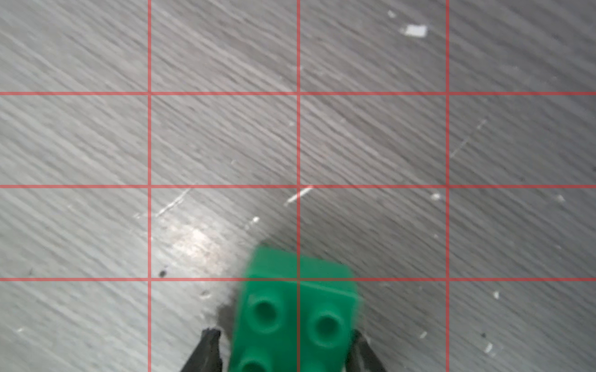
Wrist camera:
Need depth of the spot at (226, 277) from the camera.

That's 4.0 in.

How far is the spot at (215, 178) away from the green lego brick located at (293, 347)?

2.0 in or so.

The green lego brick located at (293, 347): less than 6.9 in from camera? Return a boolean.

True

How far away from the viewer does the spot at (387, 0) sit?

The spot at (387, 0) sits about 3.4 in away.

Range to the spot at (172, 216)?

The depth is 3.9 in.

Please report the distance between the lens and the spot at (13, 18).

Looks like 3.6 in.

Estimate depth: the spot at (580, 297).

Its depth is about 3.9 in.

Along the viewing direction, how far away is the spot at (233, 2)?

Its depth is about 3.5 in.

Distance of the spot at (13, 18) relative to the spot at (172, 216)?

About 3.0 in apart.

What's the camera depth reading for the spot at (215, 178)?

3.8 in from the camera.

